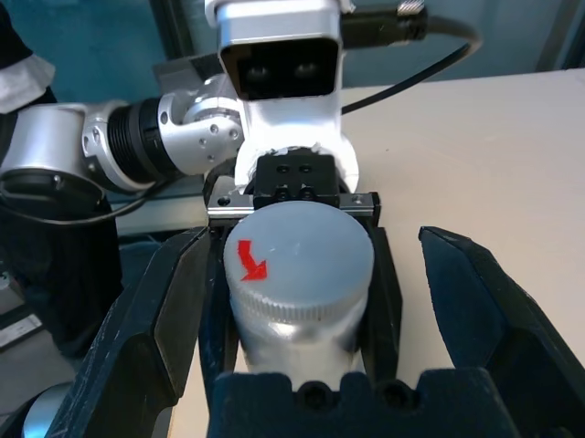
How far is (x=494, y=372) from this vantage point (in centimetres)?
7.9

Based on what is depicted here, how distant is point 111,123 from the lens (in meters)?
0.238

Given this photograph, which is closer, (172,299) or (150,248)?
(172,299)

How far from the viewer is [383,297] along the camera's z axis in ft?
0.431

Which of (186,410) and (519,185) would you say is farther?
(519,185)

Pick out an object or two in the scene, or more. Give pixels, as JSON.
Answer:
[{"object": "cap", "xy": [298, 261]}]

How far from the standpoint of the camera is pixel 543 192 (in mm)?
382

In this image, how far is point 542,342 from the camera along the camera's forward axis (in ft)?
0.229

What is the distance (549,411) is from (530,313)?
1.9 cm

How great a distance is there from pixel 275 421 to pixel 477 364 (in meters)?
0.054

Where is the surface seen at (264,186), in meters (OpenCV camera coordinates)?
(-0.010, -0.014, 0.163)

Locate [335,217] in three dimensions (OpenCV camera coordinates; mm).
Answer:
(17, 0, 127)

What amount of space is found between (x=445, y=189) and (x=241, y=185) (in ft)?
0.971

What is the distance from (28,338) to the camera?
1.095 m

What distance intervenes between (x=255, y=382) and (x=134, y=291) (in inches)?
1.65

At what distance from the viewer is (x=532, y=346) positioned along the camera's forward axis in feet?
0.233

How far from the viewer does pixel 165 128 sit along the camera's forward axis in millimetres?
223

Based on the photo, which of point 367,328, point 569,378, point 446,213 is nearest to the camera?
point 569,378
